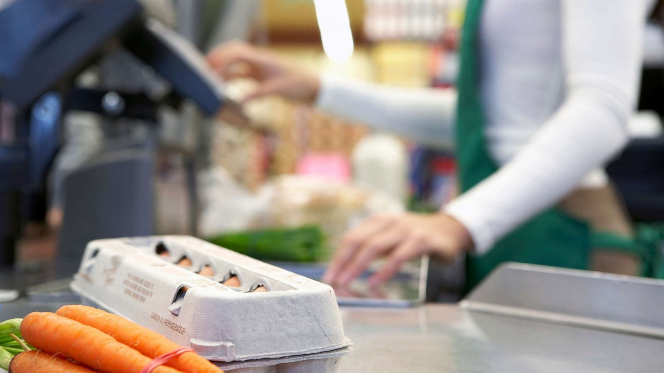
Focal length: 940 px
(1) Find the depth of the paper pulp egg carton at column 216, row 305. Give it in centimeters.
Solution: ~79.5 centimeters.
